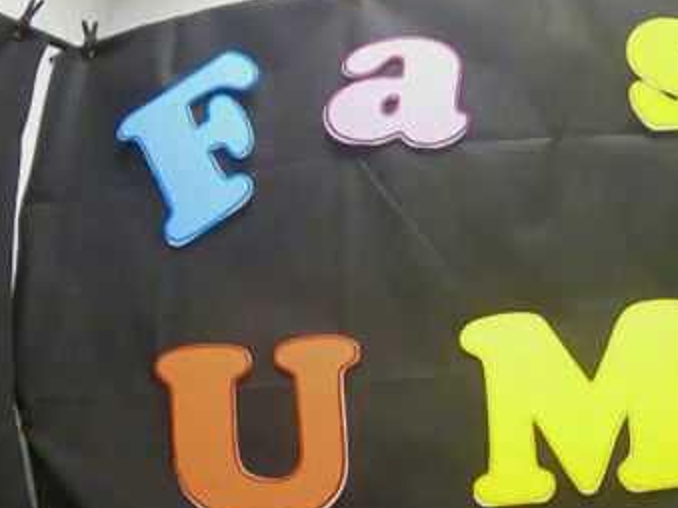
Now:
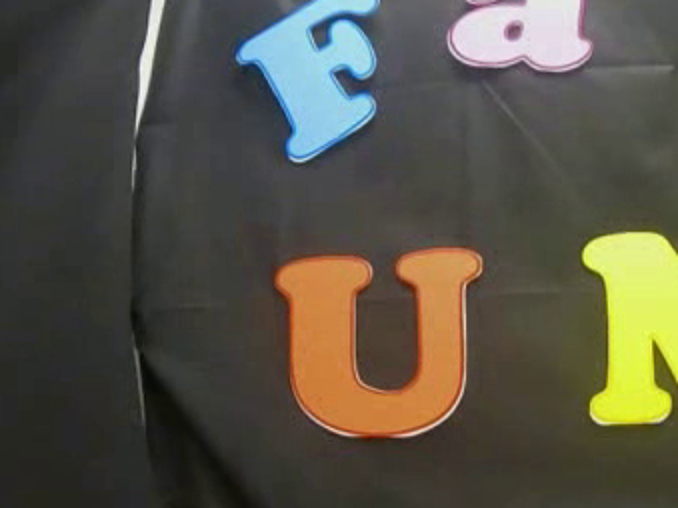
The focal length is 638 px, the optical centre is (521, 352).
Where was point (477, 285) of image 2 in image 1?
[355, 371]
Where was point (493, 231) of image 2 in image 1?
[369, 315]
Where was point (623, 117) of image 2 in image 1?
[499, 193]
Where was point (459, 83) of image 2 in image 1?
[335, 161]
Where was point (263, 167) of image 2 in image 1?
[141, 250]
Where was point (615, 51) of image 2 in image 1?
[492, 123]
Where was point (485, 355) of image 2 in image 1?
[366, 441]
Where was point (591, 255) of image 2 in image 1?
[468, 337]
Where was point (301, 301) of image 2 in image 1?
[181, 389]
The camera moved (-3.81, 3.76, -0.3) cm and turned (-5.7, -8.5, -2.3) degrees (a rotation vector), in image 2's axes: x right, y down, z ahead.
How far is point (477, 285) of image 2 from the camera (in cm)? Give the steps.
Match in image 1: (355, 371)
Lens distortion: too large to triangulate
Estimated depth ≈ 84.3 cm
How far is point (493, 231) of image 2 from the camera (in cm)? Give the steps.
Match in image 1: (369, 315)
Lens distortion: too large to triangulate
Estimated depth ≈ 84.1 cm
